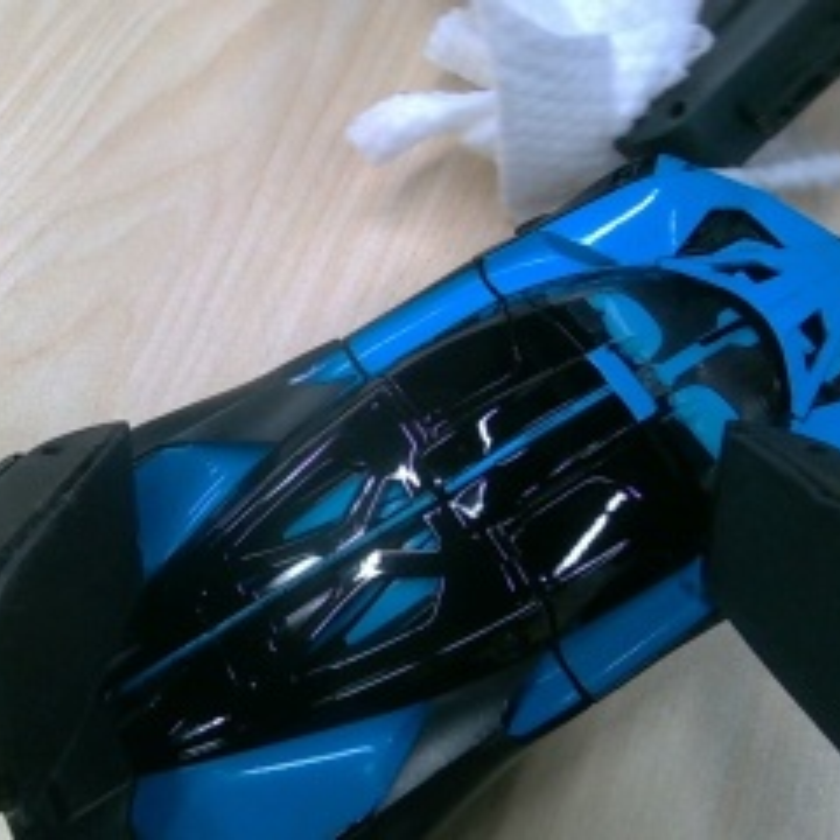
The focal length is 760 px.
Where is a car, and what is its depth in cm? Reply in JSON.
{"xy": [425, 509], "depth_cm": 9.5}
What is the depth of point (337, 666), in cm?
9.2
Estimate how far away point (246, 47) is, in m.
0.17
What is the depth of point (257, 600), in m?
0.09
